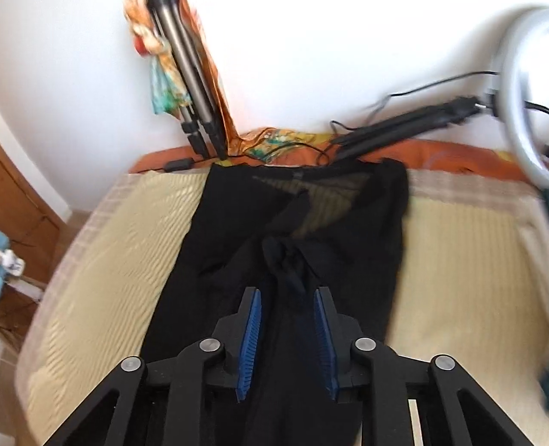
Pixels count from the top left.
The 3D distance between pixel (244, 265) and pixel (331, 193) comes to 0.12 m.
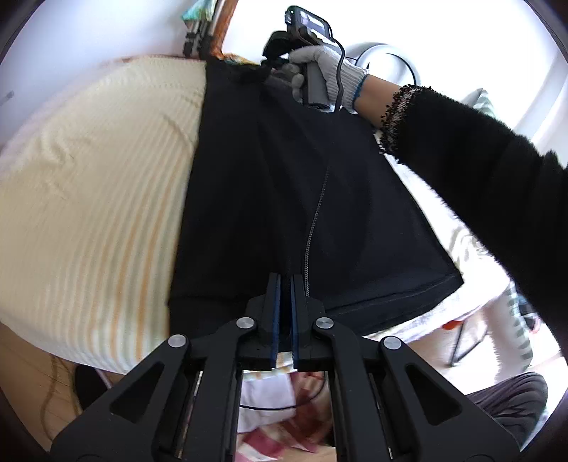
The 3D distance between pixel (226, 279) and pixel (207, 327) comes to 0.03 m.
